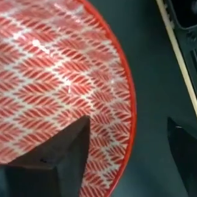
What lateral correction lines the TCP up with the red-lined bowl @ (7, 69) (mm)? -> Left: 69mm
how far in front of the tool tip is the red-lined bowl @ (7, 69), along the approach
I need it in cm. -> Roughly 1.1cm
